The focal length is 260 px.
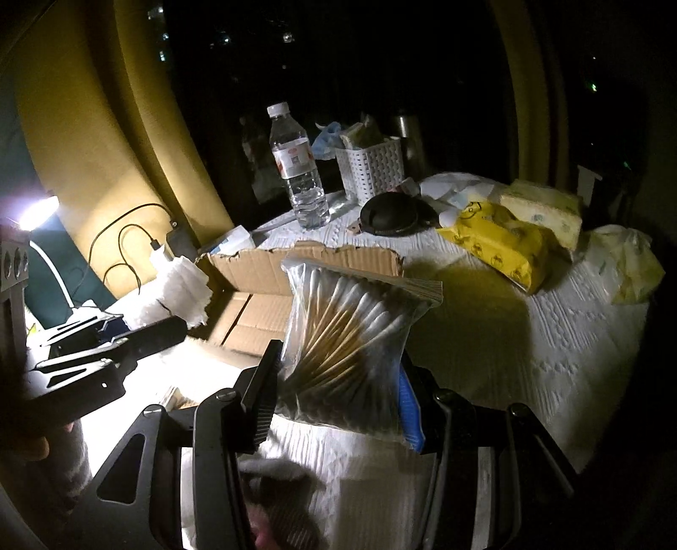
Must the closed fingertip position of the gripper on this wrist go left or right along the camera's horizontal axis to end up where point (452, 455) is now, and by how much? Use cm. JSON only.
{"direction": "right", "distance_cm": 2.9}

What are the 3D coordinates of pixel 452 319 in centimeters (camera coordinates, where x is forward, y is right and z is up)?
(24.9, 12.2, -4.5)

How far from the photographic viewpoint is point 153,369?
0.28 m

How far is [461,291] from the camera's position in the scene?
0.27 m

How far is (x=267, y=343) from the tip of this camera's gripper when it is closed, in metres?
0.17

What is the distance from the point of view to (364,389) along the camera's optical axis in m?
0.10

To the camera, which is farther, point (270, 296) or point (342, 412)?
point (270, 296)

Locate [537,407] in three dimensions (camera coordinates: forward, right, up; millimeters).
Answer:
(152, 174, -113)

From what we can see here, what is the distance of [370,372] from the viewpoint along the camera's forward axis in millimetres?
101

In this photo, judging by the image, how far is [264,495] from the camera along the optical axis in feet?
0.46

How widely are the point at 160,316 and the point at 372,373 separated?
0.14m

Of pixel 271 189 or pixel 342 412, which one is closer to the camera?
pixel 342 412

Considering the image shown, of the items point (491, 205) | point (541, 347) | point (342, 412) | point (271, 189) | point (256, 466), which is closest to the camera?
point (342, 412)

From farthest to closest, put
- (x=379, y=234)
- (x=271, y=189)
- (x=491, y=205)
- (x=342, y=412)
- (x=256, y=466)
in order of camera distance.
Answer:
(x=271, y=189)
(x=379, y=234)
(x=491, y=205)
(x=256, y=466)
(x=342, y=412)

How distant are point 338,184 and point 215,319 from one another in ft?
1.30

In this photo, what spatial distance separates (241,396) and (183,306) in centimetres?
10.4

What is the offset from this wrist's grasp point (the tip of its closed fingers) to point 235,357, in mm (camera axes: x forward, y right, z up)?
(81, -89, -35)

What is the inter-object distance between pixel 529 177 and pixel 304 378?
800 millimetres

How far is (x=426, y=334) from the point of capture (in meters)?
0.24

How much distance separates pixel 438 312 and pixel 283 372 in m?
0.20

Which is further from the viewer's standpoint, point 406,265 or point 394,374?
point 406,265

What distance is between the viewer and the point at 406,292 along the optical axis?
11.9cm

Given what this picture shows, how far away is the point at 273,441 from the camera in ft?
0.63

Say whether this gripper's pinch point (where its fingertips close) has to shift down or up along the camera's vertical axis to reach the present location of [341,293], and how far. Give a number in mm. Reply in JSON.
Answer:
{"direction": "up", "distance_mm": 29}

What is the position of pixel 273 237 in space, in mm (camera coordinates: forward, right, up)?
(469, -114, 72)

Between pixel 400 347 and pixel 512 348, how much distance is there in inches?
7.08

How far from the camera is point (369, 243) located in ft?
1.26
